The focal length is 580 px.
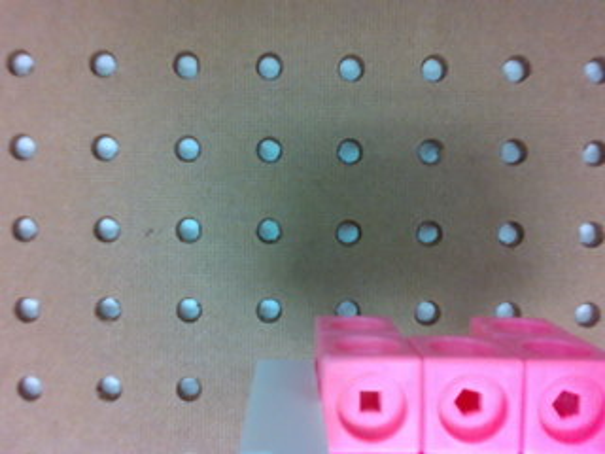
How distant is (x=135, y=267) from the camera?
0.177 metres

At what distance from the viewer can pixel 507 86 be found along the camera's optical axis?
0.175 metres

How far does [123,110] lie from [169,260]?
47 mm

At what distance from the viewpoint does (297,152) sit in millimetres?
175

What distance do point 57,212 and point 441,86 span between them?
0.121 meters

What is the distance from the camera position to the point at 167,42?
6.78 inches

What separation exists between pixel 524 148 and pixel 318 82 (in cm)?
6.5

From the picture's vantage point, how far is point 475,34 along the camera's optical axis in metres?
0.173

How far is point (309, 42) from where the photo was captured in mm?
173

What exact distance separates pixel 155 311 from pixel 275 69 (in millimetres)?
82

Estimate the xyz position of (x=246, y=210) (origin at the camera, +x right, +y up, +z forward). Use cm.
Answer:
(-1.7, 0.5, 17.6)

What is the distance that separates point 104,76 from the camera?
17.4cm

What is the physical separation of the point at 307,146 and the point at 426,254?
49mm

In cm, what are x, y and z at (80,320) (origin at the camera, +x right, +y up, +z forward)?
(-6.8, -2.9, 17.8)

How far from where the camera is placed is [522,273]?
179 millimetres

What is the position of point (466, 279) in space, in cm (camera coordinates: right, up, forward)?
(5.0, -1.6, 17.9)

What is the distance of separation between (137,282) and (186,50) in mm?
71

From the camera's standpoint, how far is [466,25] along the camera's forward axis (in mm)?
173
